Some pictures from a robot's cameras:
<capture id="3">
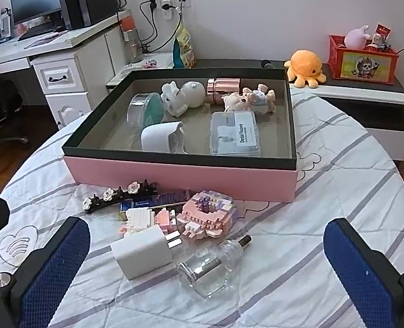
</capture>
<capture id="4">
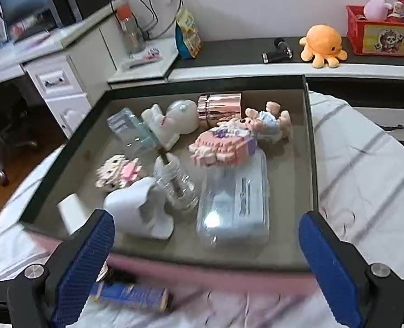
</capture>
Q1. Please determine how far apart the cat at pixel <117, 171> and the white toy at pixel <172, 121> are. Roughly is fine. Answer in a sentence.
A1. I'd say 9 cm.

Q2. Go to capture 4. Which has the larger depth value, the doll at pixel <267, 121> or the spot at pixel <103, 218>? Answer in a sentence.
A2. The farther one is the doll at pixel <267, 121>.

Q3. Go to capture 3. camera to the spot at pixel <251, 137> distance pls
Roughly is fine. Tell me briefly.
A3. Around 33 cm.

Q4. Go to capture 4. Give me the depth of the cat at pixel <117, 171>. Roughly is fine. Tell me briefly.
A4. Somewhere near 30 cm.

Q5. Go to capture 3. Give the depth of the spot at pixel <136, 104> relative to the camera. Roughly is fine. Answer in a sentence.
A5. It's roughly 39 cm from the lens.

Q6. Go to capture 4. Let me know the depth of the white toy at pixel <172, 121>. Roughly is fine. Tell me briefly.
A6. Somewhere near 32 cm.

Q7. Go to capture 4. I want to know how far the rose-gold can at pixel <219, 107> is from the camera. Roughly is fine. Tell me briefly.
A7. Roughly 32 cm.

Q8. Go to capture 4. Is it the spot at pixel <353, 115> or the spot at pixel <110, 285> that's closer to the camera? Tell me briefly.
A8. Looks like the spot at pixel <110, 285>.

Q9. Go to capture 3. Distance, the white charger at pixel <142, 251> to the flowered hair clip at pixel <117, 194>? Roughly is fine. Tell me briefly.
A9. ~9 cm

